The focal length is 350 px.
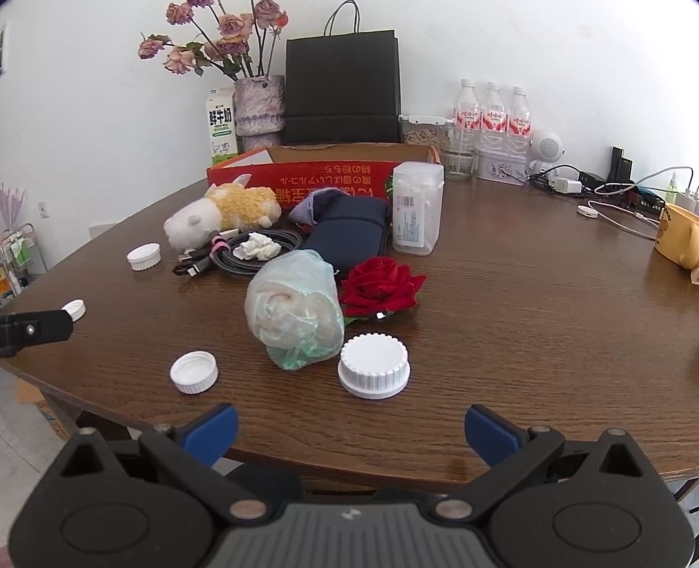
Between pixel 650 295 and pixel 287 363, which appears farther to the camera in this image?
pixel 650 295

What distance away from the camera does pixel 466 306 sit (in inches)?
10.24

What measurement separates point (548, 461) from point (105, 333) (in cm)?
31.4

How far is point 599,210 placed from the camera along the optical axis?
54.5 cm

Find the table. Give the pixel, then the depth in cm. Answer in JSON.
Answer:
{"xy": [540, 351], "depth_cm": 21.1}

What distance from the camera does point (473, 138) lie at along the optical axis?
67.6 centimetres

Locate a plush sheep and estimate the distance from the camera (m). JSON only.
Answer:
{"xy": [225, 215], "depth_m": 0.380}

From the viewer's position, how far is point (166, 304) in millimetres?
278

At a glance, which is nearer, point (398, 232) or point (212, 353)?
point (212, 353)

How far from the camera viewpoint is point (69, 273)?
0.369 meters

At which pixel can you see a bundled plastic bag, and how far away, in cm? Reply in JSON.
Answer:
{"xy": [296, 309], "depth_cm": 19.0}

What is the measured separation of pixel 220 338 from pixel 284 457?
112 millimetres

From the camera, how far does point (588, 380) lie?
0.182 m

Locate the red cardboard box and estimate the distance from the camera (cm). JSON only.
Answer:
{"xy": [300, 179], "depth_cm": 45.2}

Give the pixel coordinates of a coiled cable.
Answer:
(224,259)

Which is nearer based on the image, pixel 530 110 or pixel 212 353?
pixel 212 353

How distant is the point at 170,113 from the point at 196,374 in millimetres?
1015

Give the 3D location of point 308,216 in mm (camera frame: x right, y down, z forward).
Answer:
(-40, -67, 340)

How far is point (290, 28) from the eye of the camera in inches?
28.20

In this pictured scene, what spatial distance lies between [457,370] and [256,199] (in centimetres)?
28.4

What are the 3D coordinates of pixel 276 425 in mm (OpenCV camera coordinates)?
(-38, 72, 168)

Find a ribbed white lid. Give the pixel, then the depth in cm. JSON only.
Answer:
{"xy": [373, 366], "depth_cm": 18.3}

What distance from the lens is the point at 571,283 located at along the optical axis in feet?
0.964
